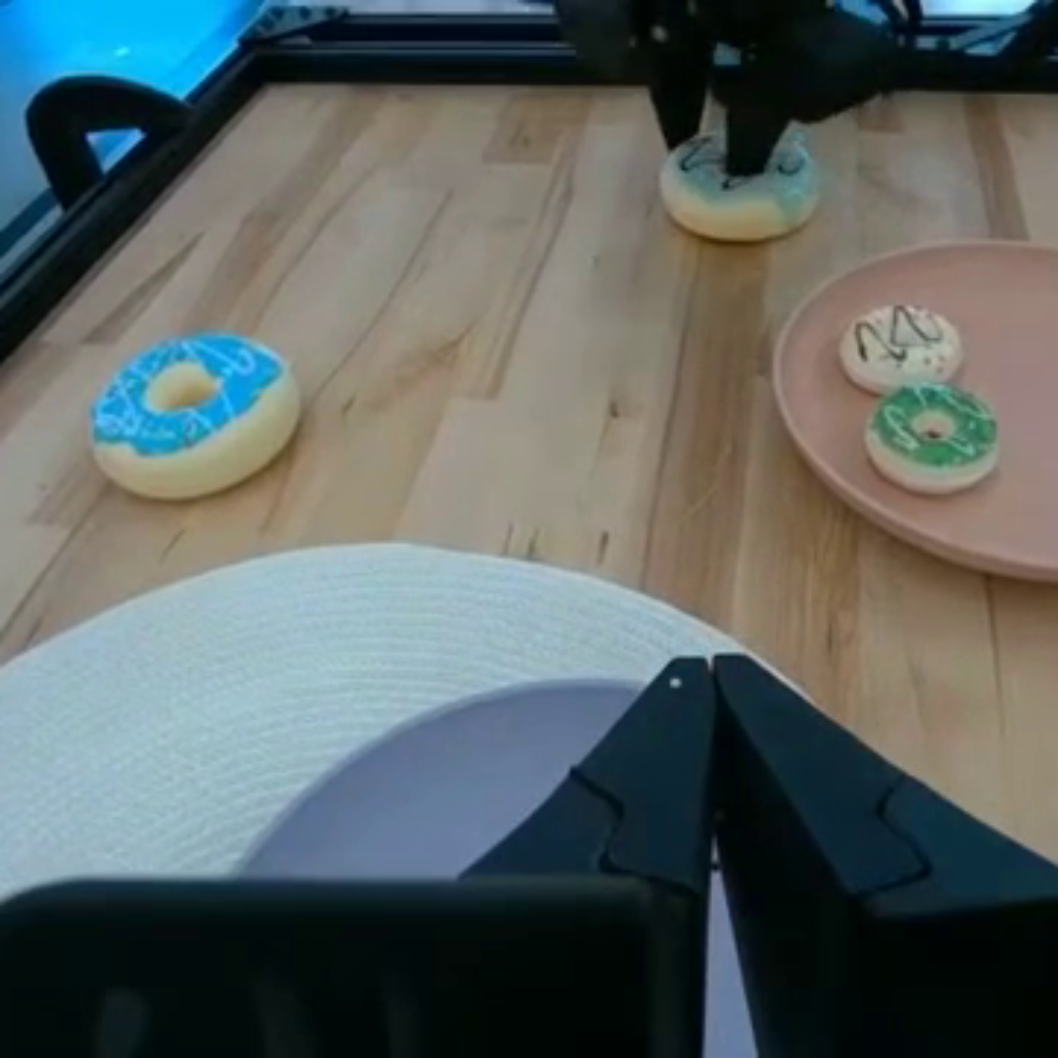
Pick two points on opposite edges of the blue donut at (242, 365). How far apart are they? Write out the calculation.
Real size ≈ 7.6 cm
Opposite edges: (91, 438), (268, 350)
Size in pixels = √((268 - 91)² + (438 - 350)²) = 198 px
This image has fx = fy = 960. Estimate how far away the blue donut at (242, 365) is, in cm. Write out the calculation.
Distance = focal length × real size / size in pixels = 960 × 7.6 / 198 = 36.8 cm
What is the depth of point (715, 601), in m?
0.336
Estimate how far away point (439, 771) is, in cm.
27.8
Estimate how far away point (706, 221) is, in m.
0.488
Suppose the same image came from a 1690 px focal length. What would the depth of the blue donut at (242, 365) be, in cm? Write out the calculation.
Distance = focal length × real size / size in pixels = 1690 × 7.6 / 198 = 64.9 cm
